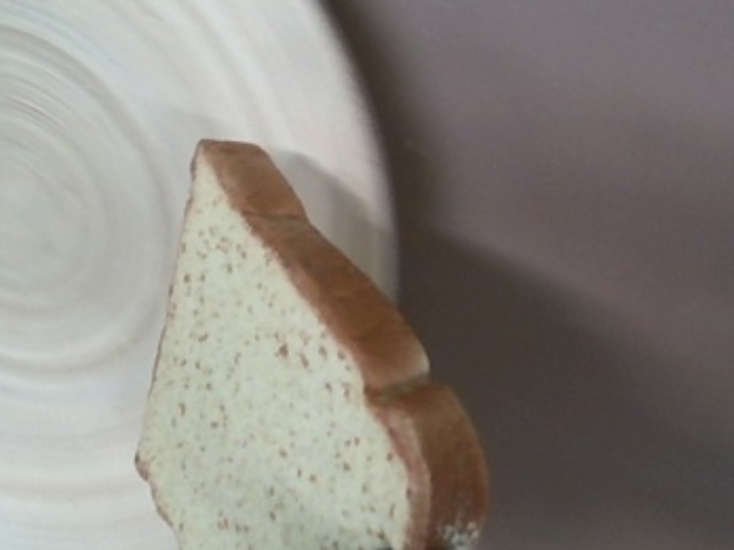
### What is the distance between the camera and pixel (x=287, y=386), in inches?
The depth is 6.8 inches.

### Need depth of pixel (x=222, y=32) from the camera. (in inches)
Roughly 9.9 inches from the viewpoint.

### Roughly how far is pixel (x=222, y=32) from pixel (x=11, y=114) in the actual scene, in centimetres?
approx 8.9 centimetres

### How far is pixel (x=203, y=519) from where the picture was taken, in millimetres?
Roughly 207 millimetres from the viewpoint.

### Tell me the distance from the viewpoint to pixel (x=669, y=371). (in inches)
Somewhere near 10.8 inches.

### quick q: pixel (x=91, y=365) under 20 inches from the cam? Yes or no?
yes

